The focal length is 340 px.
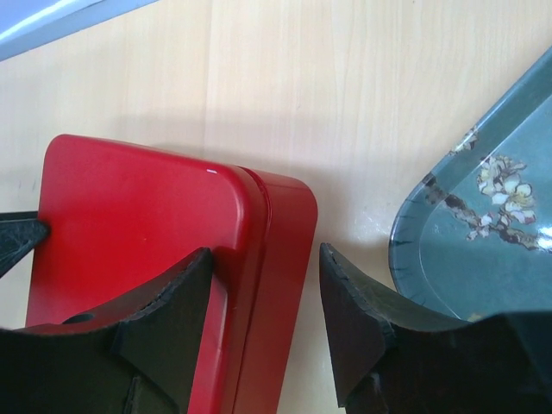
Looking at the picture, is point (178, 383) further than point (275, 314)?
No

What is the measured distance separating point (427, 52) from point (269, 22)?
0.341ft

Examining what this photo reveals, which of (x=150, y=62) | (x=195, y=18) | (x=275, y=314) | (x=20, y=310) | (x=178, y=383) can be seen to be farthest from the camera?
(x=20, y=310)

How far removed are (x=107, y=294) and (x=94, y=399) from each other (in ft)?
0.484

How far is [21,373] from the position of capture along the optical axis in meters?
0.042

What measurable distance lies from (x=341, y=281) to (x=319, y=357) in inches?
4.65

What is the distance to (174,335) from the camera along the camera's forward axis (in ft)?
0.296

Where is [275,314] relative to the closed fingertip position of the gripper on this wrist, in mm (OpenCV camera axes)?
(4, 35, 26)

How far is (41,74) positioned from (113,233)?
11.57 inches

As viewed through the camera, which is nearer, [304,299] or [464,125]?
[464,125]

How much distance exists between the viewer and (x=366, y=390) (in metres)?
0.071

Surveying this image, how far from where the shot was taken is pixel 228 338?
146 mm

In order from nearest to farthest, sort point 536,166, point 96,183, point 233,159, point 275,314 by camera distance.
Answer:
1. point 536,166
2. point 275,314
3. point 96,183
4. point 233,159

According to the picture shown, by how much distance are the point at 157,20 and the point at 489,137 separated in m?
0.261

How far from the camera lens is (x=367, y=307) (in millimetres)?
80

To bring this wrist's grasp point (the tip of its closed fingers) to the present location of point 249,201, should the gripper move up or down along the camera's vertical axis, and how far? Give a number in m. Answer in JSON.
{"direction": "up", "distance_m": 0.022}

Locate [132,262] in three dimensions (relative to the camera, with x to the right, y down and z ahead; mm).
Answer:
(-76, 28, 178)

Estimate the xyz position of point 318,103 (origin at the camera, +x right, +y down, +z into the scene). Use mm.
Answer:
(24, -63, 202)

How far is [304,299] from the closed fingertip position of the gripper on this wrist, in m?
0.068

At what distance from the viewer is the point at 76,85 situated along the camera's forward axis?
33.3 cm

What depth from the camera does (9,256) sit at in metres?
0.210

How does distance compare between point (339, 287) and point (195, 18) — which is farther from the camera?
point (195, 18)

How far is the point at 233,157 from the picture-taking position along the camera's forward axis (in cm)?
23.3

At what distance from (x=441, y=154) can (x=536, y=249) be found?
5.8 cm

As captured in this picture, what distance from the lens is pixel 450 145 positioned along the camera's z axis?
0.166 meters

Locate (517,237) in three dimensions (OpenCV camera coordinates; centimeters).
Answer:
(10.5, 1.2, 14.7)

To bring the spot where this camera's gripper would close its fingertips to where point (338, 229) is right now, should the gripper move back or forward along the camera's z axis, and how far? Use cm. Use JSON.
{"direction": "forward", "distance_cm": 4.5}
